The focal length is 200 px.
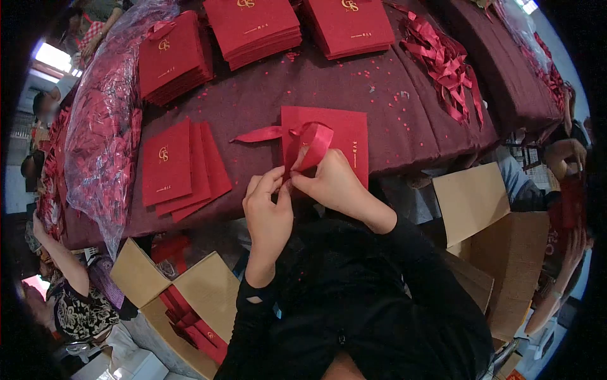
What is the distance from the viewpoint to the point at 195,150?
0.293 m

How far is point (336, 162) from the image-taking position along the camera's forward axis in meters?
0.230

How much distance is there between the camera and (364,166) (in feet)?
0.968

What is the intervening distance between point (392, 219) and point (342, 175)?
0.101m

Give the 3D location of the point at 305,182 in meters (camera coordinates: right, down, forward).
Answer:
(0.002, -0.010, 0.246)

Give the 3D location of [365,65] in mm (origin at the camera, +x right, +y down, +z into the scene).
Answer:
(117, -235, 297)

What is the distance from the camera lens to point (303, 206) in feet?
1.196

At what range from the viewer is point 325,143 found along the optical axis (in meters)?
0.214

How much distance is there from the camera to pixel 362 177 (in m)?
0.295

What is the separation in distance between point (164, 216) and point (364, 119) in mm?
401

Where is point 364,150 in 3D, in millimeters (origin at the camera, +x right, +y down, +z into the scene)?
(97, -64, 294)

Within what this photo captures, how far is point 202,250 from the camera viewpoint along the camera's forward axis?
3.495 ft

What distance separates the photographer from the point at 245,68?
0.306 m

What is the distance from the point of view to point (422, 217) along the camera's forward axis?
1054 mm
